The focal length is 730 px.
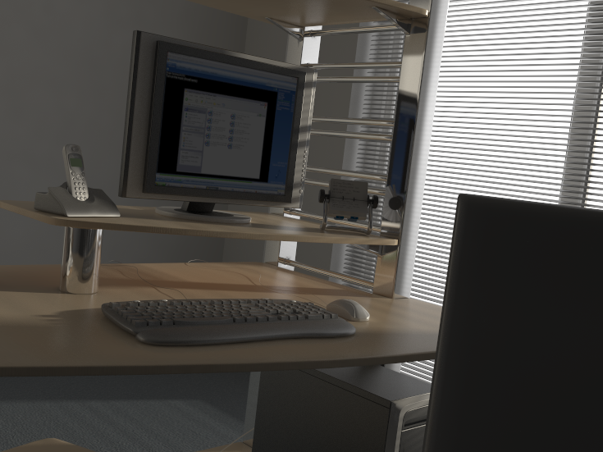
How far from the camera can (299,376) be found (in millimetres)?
1823

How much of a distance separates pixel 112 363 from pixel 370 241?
88 cm

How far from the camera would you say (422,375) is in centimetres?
298

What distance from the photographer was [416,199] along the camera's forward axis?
6.29ft

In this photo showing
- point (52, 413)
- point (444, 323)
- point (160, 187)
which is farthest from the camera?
point (52, 413)

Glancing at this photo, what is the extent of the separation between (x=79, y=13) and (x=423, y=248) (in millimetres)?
1790

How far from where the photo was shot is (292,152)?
6.27 feet

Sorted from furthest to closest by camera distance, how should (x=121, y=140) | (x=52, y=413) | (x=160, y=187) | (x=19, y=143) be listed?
(x=121, y=140) → (x=19, y=143) → (x=52, y=413) → (x=160, y=187)

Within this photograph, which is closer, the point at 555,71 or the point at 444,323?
the point at 444,323

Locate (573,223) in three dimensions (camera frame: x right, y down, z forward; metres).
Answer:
(0.32, 0.00, 0.85)

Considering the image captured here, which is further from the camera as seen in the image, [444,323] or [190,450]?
[190,450]

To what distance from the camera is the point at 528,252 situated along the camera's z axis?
2.79 ft

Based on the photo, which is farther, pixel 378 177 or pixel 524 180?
pixel 524 180

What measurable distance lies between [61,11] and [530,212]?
2.74 m

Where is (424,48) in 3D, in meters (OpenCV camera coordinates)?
(0.31, -0.45, 1.86)

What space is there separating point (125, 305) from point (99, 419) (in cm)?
157

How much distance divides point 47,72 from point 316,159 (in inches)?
48.3

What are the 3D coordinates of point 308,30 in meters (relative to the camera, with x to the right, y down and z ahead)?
(0.02, -0.59, 2.20)

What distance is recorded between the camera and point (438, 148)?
10.1ft

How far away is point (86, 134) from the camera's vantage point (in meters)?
3.26

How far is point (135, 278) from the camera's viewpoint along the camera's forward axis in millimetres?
1774

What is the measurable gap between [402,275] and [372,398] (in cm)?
40

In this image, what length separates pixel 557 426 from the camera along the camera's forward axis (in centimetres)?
79
